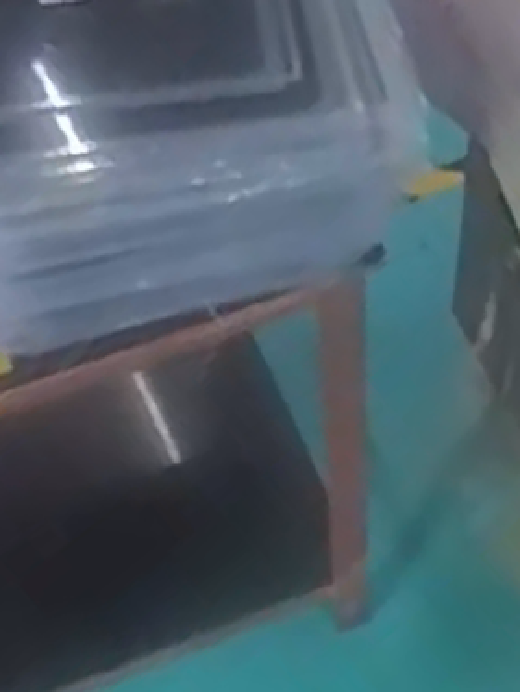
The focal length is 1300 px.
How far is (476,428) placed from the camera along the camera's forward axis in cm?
152.5

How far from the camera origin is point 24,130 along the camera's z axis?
0.693 metres

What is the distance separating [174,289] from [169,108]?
0.435 ft

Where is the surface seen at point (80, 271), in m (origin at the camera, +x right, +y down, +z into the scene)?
(-0.101, -0.041, 0.750)

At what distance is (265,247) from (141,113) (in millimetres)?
119

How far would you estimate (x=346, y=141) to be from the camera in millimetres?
705

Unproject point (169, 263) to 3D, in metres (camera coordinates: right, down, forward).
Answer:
(-0.052, -0.047, 0.765)

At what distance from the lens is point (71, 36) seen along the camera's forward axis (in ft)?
2.719

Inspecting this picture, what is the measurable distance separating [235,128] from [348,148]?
0.061 m

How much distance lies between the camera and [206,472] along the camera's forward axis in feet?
6.193

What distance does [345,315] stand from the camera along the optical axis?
0.969 meters

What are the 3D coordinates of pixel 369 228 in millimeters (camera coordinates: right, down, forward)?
(67, -71, 802)

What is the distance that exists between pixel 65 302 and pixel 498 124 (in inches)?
12.11

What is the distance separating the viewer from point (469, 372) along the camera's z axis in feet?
5.134

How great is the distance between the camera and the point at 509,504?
1416 mm

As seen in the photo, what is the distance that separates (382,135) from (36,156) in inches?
7.13

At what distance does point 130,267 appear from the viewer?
0.759 m
